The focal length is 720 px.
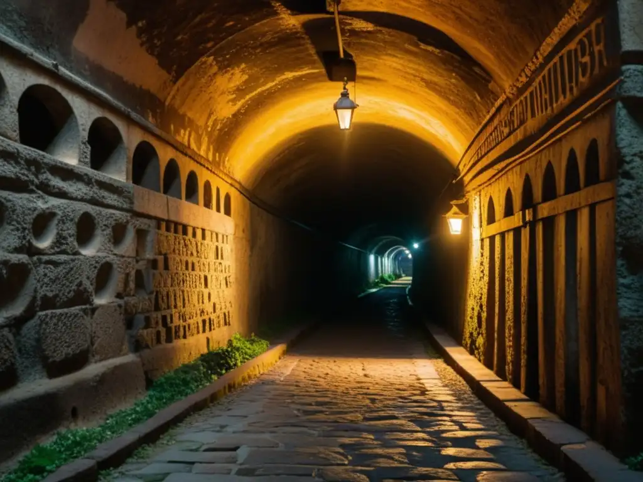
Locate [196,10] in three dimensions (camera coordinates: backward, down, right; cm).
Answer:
(-718, -229, -124)

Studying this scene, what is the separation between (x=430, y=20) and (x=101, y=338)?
15.1ft

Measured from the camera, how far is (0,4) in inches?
195

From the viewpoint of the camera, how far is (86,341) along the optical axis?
20.2 ft

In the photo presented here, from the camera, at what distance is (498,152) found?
27.4 ft

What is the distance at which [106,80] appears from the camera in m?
6.73

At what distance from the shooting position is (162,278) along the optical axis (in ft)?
26.8

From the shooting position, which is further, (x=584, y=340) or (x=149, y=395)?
(x=149, y=395)

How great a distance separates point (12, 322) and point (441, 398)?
16.1 feet

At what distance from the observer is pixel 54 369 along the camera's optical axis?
18.2 feet

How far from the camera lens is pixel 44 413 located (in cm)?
518

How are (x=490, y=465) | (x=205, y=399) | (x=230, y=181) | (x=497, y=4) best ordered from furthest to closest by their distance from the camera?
(x=230, y=181)
(x=205, y=399)
(x=497, y=4)
(x=490, y=465)

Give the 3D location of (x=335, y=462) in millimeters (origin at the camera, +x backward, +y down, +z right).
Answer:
(-5289, 1621, 103)

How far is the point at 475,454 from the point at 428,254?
16.3 m

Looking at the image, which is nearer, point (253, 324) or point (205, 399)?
point (205, 399)

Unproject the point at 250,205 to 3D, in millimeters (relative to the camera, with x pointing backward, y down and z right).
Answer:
(-13766, -676, -1346)

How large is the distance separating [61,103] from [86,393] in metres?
2.40

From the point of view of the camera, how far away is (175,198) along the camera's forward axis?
8.86 meters

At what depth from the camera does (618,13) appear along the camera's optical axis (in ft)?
14.8

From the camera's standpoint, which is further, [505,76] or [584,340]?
[505,76]

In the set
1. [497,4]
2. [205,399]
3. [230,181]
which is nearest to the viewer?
[497,4]

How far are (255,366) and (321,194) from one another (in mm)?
10730

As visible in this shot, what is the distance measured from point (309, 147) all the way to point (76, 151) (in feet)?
30.1
